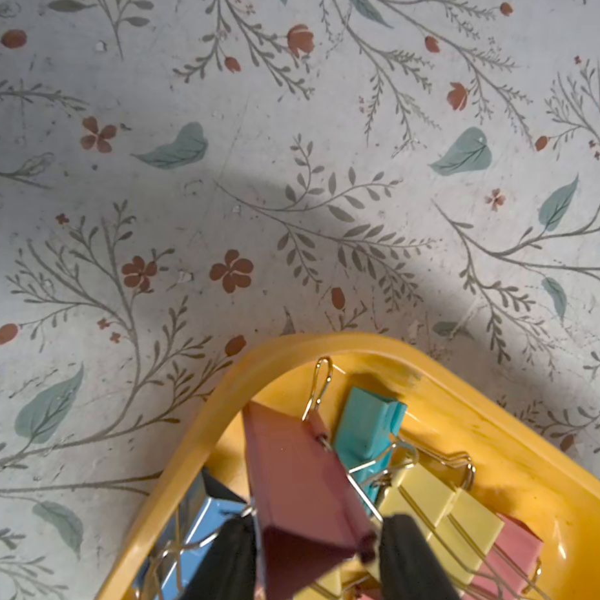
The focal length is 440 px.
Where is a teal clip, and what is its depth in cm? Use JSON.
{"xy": [371, 420], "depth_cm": 18.3}
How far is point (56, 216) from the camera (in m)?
0.16
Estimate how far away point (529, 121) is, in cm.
21.6
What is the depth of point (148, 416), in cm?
17.6
